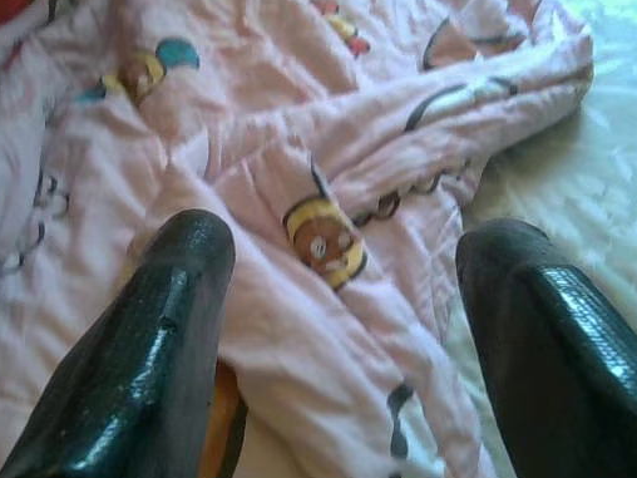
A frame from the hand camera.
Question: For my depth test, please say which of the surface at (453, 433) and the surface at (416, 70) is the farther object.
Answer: The surface at (416, 70)

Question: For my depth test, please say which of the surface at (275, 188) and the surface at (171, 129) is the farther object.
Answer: The surface at (171, 129)

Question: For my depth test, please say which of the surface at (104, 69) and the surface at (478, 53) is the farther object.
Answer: The surface at (478, 53)

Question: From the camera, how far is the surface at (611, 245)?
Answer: 49.3 cm

